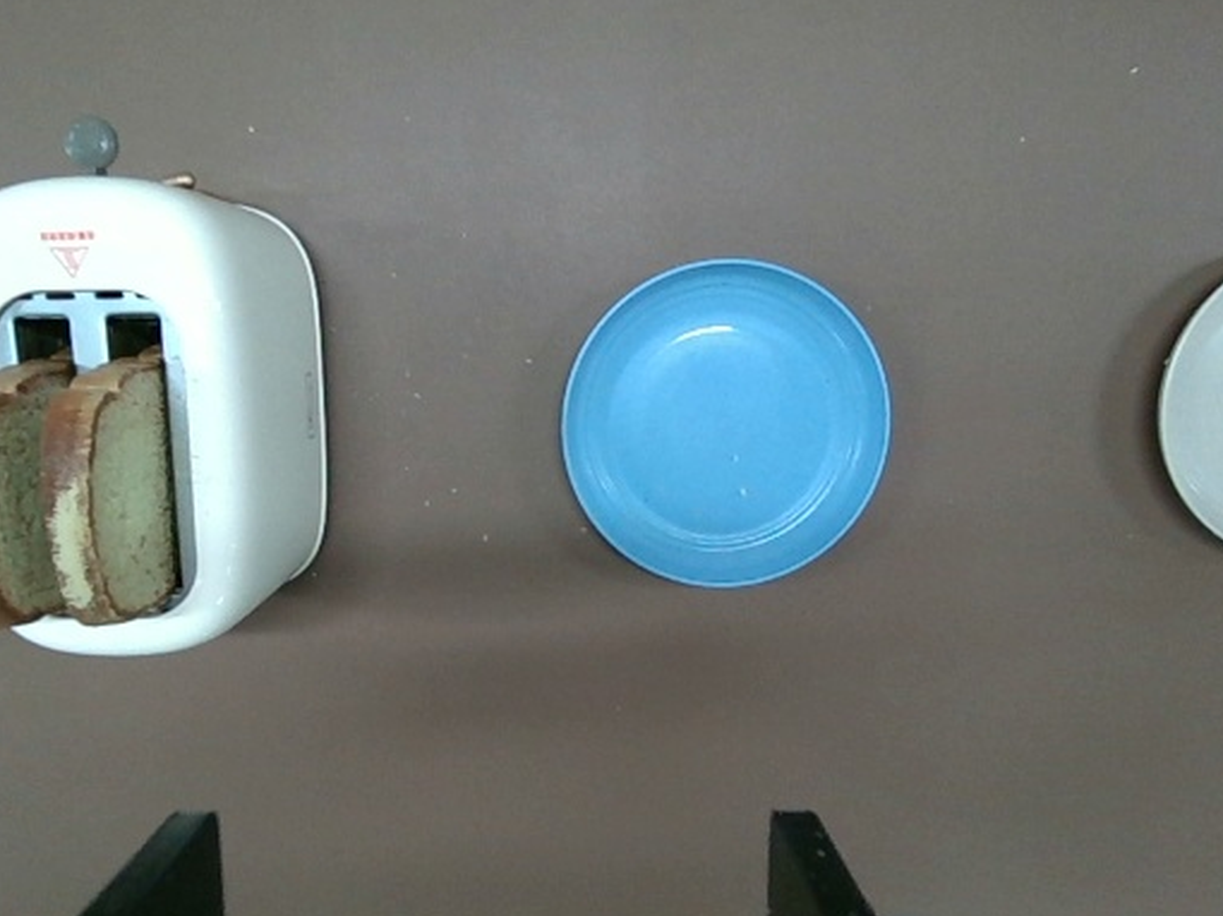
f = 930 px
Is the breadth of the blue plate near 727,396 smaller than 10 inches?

yep

